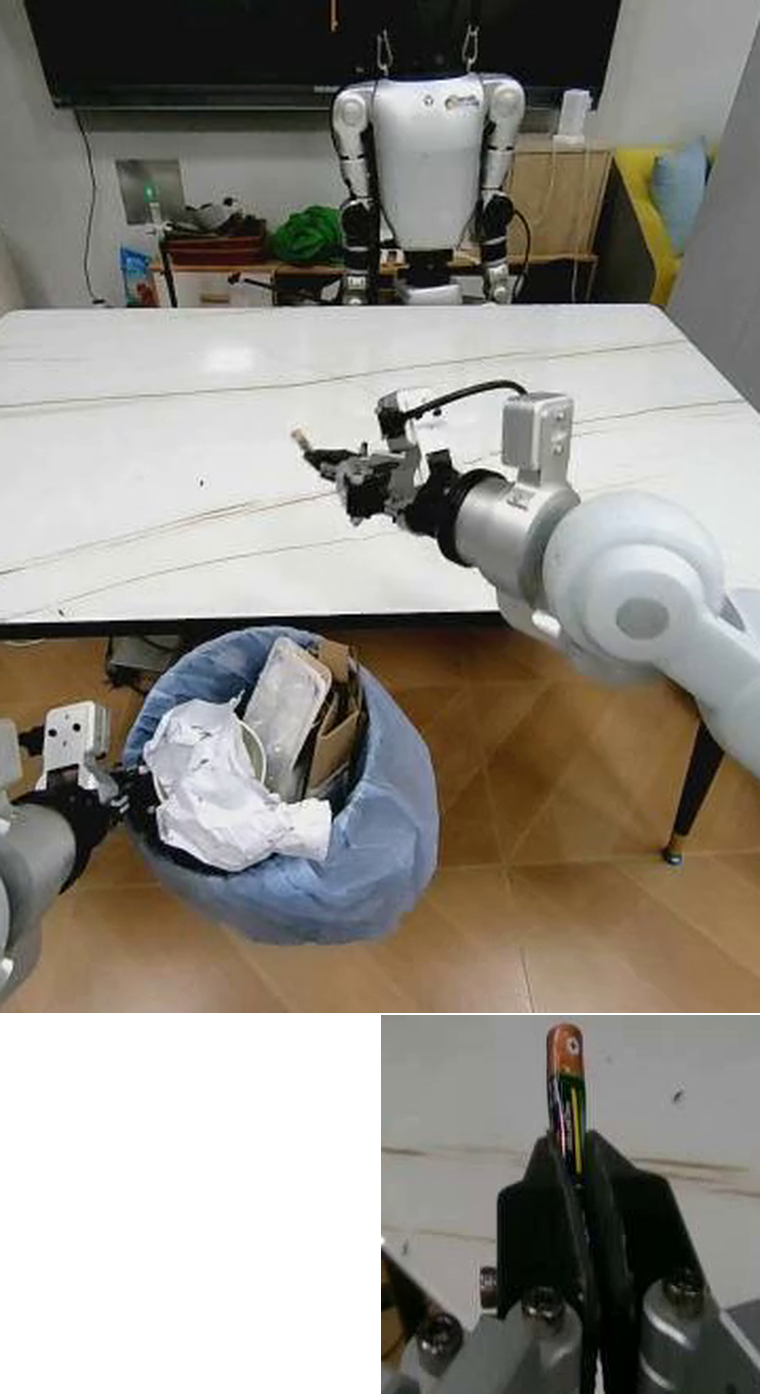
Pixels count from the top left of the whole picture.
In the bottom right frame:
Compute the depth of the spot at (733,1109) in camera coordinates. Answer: 42.8 cm
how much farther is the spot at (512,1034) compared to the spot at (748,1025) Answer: 9.6 cm
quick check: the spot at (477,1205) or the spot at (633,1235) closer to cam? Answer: the spot at (633,1235)
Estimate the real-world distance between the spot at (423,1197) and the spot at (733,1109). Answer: 26.8 cm
